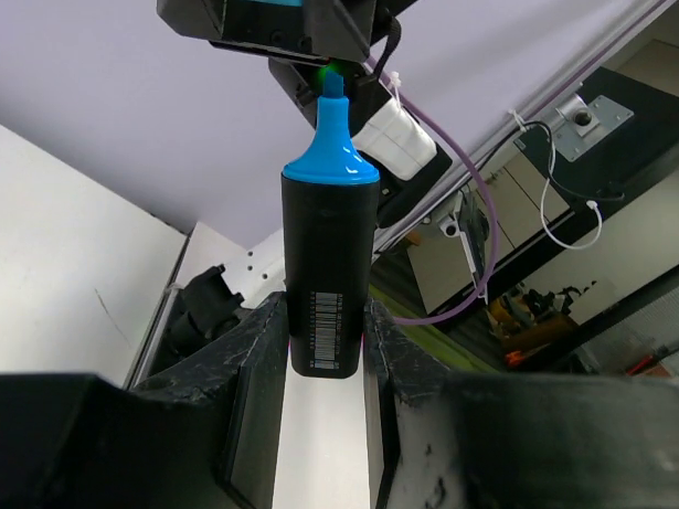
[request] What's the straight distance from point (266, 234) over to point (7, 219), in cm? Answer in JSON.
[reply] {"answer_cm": 42.3}
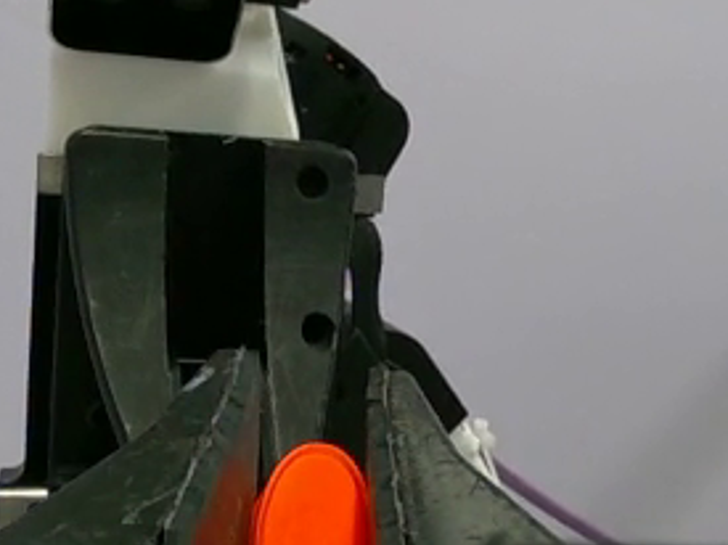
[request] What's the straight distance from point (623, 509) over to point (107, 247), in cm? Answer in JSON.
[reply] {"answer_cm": 61.2}
